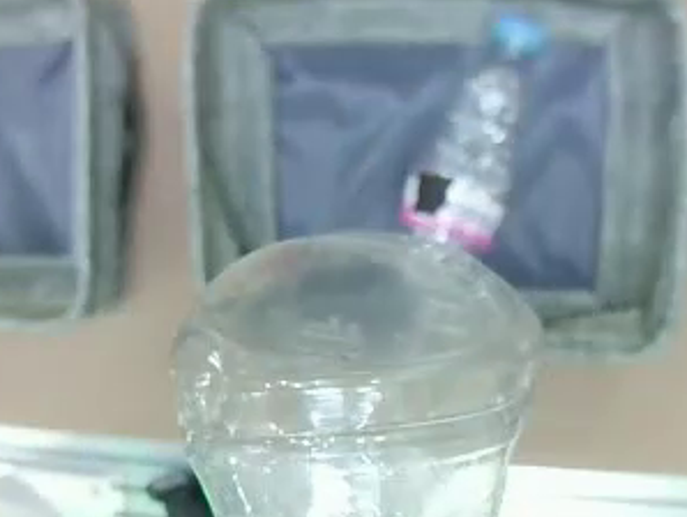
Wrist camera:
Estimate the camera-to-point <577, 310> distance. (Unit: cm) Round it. 53
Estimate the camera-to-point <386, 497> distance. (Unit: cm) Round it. 10
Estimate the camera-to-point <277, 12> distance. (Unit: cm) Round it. 53
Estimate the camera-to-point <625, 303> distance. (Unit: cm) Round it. 52
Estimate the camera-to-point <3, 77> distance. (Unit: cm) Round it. 57
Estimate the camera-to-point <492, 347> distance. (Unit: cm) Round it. 11
